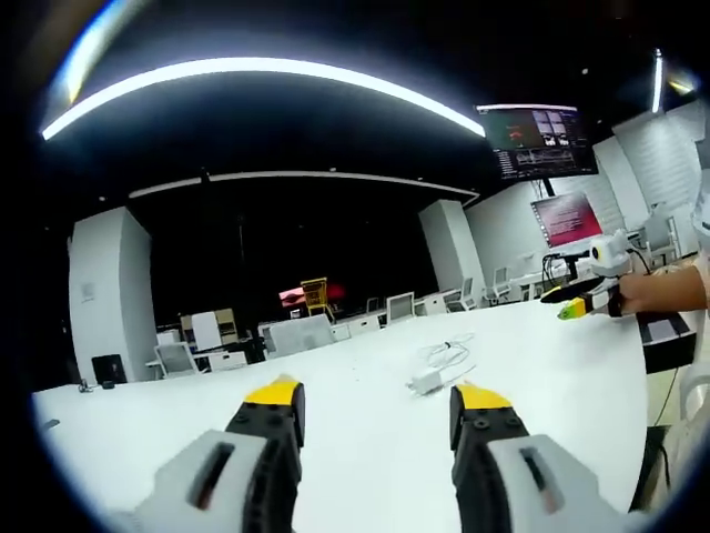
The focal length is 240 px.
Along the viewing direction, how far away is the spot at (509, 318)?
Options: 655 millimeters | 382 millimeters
655 millimeters
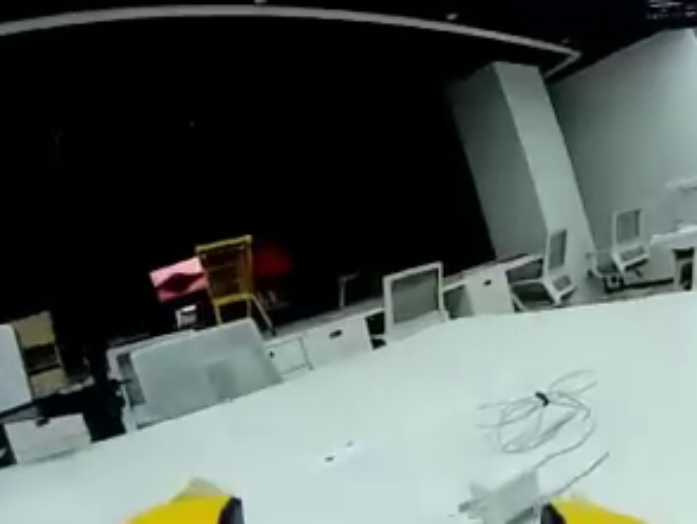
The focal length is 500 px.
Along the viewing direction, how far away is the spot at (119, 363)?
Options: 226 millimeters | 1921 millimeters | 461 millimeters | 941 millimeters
1921 millimeters
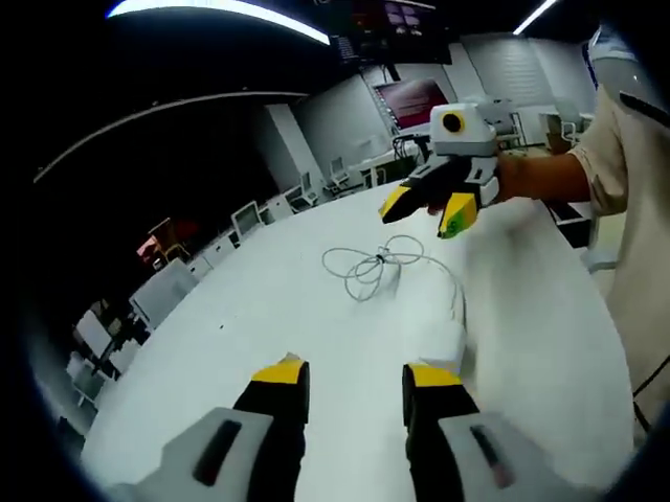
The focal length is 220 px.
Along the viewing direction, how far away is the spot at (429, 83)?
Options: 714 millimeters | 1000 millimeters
714 millimeters
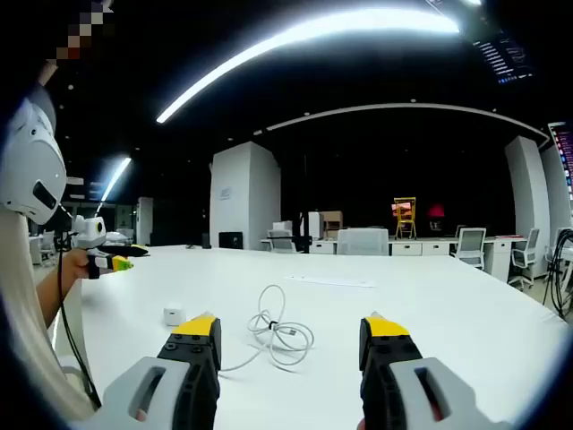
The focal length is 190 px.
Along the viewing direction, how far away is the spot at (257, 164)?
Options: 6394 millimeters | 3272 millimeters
3272 millimeters
